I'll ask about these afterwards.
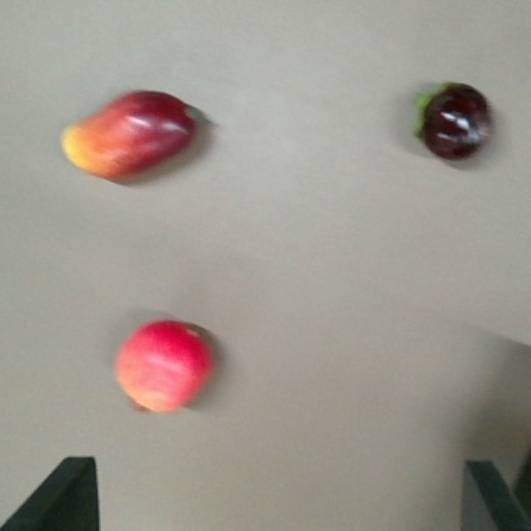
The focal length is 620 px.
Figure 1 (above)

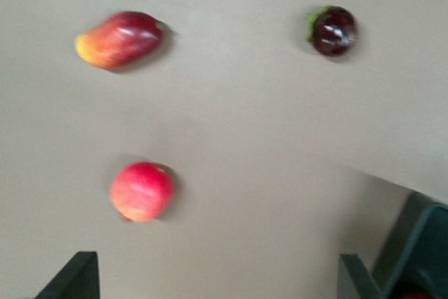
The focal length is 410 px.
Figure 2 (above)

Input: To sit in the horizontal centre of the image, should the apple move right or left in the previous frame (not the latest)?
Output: right
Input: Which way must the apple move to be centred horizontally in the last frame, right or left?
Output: right
